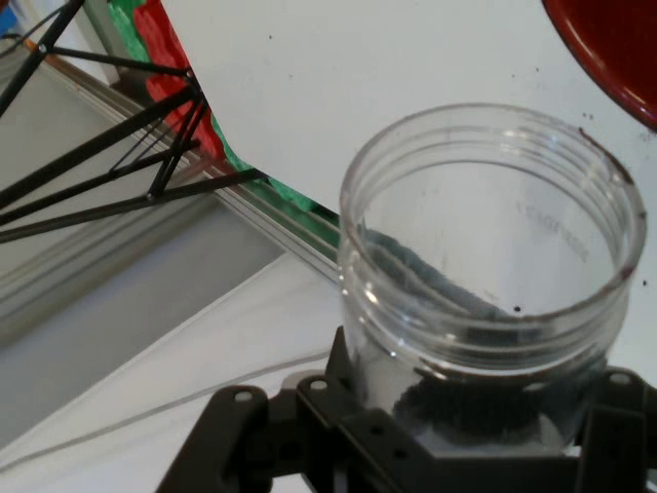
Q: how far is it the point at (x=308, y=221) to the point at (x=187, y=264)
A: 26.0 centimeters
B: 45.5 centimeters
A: A
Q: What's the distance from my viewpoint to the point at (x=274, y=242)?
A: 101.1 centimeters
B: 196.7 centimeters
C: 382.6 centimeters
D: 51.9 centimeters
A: A
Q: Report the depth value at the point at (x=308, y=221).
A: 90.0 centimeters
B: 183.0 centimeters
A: A
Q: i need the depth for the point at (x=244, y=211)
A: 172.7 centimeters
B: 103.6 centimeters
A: B
